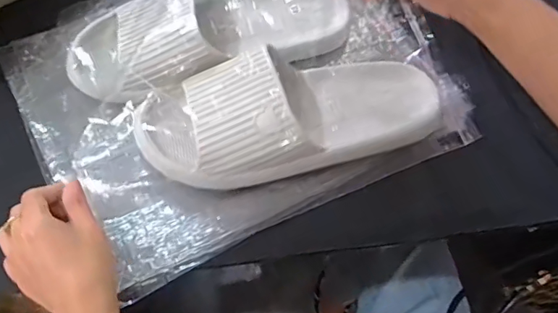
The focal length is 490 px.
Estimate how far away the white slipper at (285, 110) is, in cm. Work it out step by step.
Edges: (138, 148), (425, 72)
True size across the line of sight: about 26.3 cm
Apparent size = sqrt((425 - 138)^2 + (148 - 72)^2) = 297 px
Depth = focal length * true size / apparent size = 490 * 26.3 / 297 = 43.4 cm
